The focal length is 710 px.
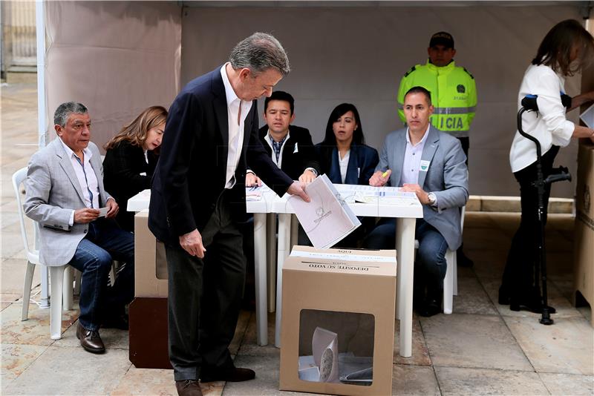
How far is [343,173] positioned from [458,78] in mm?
1257

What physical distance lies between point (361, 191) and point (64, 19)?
1.93 metres

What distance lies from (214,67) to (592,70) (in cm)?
299

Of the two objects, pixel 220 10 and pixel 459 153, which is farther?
pixel 220 10

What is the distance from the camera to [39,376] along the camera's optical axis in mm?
3248

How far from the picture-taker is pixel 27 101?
13.4 metres

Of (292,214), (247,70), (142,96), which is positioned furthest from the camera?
(142,96)

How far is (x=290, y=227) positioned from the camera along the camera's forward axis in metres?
3.73

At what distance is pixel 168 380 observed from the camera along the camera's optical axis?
10.6ft

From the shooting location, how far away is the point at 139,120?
4.04m

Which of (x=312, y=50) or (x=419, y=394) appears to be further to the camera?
(x=312, y=50)

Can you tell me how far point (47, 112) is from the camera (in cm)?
388

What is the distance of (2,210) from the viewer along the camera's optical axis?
22.7 ft

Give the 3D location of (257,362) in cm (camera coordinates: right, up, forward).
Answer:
(-19, -81, 348)

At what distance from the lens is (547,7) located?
554cm

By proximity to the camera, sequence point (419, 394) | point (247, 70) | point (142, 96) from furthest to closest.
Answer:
point (142, 96)
point (419, 394)
point (247, 70)

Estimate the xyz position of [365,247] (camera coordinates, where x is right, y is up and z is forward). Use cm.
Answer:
(41, -29, 422)

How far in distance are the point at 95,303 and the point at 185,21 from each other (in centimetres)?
308

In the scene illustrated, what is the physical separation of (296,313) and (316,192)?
1.72 ft

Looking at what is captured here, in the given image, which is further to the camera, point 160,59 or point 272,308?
point 160,59

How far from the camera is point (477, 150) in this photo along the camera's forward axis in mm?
5934

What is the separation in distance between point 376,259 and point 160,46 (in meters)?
3.02

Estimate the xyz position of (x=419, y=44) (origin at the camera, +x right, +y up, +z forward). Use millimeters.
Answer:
(1004, 1252, 5797)
